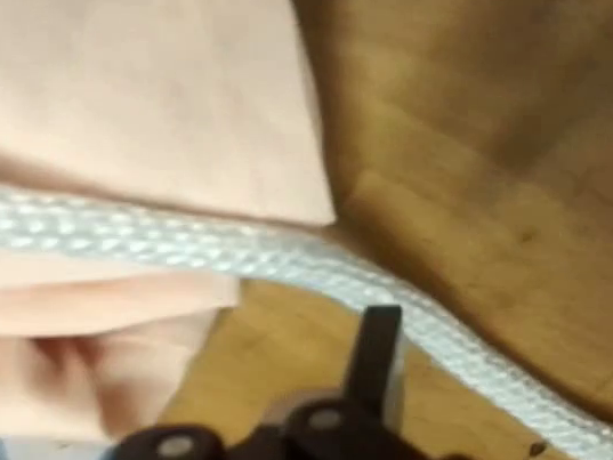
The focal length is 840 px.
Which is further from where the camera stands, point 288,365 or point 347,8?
point 288,365

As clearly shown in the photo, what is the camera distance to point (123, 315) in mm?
210

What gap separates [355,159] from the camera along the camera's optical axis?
216mm

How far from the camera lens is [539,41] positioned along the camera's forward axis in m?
0.190

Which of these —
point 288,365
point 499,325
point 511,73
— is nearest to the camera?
point 511,73

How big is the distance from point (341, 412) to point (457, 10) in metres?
0.109

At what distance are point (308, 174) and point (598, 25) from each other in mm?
75

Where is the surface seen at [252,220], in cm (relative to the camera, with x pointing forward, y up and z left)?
(19.5, 0.2, 1.2)

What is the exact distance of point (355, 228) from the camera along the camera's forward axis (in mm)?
228

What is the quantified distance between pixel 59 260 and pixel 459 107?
9.7 centimetres

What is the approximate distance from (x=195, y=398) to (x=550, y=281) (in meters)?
0.118

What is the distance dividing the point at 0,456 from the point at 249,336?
6.9 cm

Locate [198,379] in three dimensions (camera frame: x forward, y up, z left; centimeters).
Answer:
(26.9, -4.6, 3.2)

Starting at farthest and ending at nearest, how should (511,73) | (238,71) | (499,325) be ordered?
1. (499,325)
2. (511,73)
3. (238,71)

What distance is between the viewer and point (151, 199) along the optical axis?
0.189m

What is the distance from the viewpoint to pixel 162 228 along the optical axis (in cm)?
18.9

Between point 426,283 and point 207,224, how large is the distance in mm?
71

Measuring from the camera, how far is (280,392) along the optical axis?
266mm

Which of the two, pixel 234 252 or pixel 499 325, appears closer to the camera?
pixel 234 252

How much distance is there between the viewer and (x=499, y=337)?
0.241 metres

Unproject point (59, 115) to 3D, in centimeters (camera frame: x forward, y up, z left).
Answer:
(17.6, 2.2, 4.7)

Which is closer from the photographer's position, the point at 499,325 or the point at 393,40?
the point at 393,40

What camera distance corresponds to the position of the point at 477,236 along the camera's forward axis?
0.223 metres
